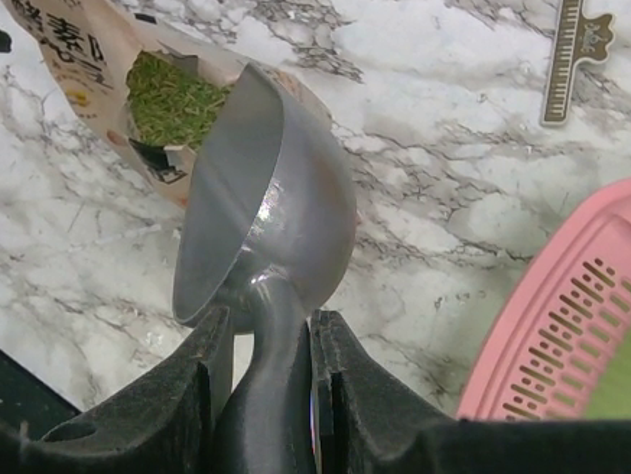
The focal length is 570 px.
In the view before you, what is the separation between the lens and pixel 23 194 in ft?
1.700

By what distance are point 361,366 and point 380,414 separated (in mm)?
21

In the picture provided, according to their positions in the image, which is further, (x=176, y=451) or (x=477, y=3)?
(x=477, y=3)

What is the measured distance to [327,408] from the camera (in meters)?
0.100

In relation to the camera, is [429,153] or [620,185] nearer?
[620,185]

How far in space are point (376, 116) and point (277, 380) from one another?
0.403 meters

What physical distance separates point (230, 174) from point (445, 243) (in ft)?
0.988

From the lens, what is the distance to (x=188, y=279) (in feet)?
0.620

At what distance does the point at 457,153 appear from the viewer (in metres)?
0.484

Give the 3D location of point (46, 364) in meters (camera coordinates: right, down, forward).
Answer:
(-0.239, 0.114, 0.495)

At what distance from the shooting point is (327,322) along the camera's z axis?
128 millimetres

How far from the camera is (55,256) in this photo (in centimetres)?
50.7

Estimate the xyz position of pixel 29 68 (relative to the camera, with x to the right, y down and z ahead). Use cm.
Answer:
(-27.3, -16.0, 53.4)

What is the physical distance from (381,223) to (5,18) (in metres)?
0.415

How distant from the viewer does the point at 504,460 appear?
3.3cm

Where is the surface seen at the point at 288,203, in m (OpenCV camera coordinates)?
(-0.008, -0.009, 0.155)

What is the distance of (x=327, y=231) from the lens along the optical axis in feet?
0.535

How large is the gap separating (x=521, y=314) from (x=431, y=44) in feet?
0.827

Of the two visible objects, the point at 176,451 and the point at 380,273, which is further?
the point at 380,273

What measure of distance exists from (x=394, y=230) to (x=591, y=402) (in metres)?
0.204

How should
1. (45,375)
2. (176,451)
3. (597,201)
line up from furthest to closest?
1. (45,375)
2. (597,201)
3. (176,451)

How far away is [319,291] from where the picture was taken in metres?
0.167

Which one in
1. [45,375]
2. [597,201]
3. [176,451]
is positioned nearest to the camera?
[176,451]
